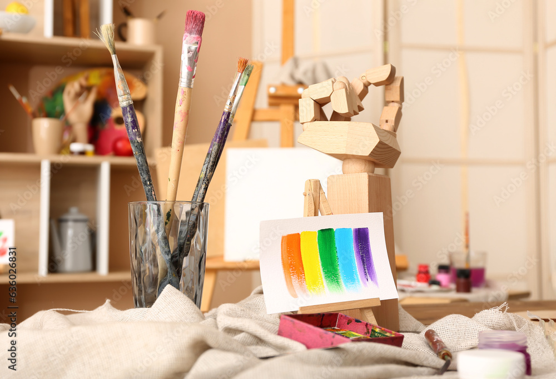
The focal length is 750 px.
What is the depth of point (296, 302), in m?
0.779
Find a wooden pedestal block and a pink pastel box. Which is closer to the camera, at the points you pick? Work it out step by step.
Wooden pedestal block: pixel (366, 202), depth ≈ 83.6 cm
Pink pastel box: pixel (327, 338), depth ≈ 66.0 cm
Comparison: 66.0 < 83.6
Closer to the camera: pink pastel box
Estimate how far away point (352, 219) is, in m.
0.815
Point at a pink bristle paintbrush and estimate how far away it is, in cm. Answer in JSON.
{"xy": [184, 96], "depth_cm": 81.6}
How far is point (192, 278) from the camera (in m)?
0.793
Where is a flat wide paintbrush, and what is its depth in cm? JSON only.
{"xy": [139, 150], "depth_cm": 80.6}
